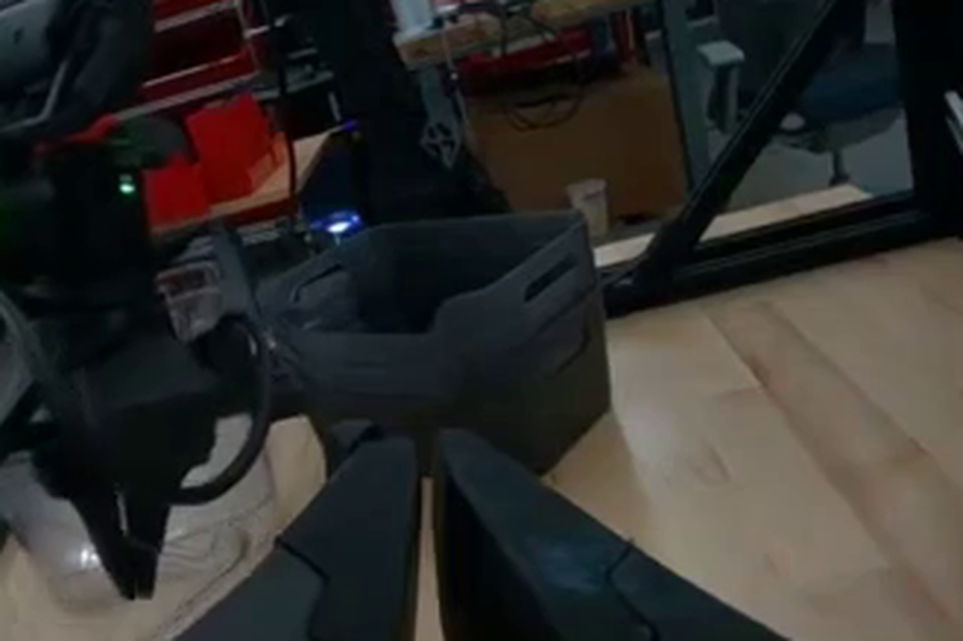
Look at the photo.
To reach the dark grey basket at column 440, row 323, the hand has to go right.
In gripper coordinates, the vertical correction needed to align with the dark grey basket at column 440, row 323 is 5.1in down.
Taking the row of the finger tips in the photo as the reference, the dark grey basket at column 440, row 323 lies above it.
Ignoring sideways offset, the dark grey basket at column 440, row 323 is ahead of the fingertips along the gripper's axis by 15.7in.
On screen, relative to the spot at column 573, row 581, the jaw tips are higher.
